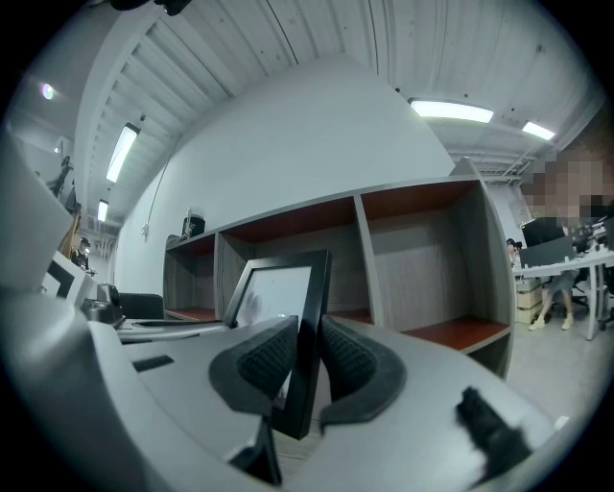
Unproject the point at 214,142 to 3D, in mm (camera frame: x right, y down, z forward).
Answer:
(-605, -654, 704)

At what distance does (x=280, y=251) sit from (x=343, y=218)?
0.630 ft

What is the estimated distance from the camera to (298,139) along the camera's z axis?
47.0 cm

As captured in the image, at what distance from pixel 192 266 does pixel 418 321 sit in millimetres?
750

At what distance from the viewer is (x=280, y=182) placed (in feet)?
1.46

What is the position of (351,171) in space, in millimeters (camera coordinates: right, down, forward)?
(120, -212, 379)

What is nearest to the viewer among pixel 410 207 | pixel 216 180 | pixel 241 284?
pixel 241 284

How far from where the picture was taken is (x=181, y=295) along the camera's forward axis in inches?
16.37

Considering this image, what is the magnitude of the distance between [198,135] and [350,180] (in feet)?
4.66

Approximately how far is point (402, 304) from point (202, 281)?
0.64 m

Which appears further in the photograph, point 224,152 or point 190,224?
point 224,152

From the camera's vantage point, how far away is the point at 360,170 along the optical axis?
372 millimetres

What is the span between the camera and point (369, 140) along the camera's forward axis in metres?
0.38

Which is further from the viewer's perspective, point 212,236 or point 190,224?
point 190,224

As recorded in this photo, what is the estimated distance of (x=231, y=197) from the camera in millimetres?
505

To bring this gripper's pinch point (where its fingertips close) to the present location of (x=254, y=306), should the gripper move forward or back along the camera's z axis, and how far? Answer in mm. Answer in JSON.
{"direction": "forward", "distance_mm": 33}

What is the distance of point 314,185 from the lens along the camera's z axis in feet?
1.32

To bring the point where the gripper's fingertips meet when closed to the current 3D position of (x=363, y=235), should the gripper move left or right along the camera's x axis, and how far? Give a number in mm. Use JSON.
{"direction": "right", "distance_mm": 87}

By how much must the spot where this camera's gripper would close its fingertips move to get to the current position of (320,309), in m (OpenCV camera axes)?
(0.016, 0.001, 0.010)

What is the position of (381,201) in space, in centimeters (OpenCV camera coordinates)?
(13.2, -8.2, 24.5)

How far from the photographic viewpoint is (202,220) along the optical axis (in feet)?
1.56

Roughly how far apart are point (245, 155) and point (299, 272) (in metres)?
0.65

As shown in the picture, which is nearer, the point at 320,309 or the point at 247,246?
the point at 320,309

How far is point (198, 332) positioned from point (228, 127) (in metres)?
1.11

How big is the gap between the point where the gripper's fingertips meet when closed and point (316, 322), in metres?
0.02

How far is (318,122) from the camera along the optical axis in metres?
0.47

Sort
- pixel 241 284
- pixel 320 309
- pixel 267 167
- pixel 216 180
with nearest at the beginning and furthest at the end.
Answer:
1. pixel 320 309
2. pixel 241 284
3. pixel 267 167
4. pixel 216 180
